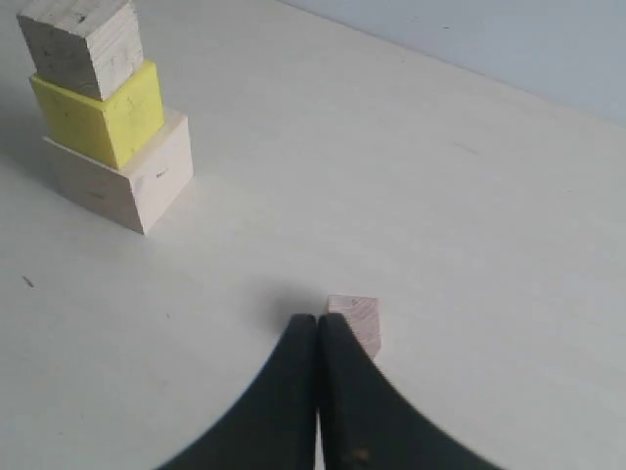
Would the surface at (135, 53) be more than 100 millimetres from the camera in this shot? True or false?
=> True.
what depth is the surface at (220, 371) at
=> The camera is 370 millimetres from the surface at (220, 371).
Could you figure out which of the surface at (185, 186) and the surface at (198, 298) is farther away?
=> The surface at (185, 186) is further away.
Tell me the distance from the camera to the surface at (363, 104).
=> Around 571 millimetres.
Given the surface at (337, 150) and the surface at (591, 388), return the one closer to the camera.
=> The surface at (591, 388), I think.
